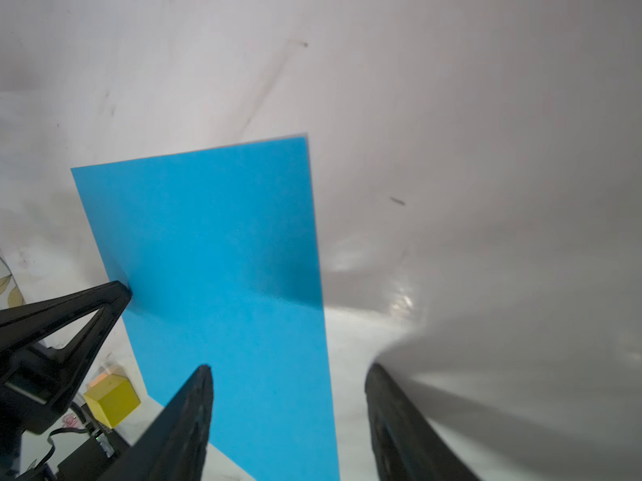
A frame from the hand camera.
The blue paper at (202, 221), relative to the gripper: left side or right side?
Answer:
Left.
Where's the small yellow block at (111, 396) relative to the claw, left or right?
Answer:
Left.
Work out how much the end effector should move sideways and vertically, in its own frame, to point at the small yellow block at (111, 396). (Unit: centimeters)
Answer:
17.1 cm left / 17.1 cm down.
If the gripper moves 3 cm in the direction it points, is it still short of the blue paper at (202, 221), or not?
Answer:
Yes.
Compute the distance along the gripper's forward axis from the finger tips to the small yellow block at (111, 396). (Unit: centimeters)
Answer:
10.6 cm.
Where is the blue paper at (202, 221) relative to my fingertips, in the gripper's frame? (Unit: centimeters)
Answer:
3.7 cm left / 3.5 cm up / 4.9 cm forward.
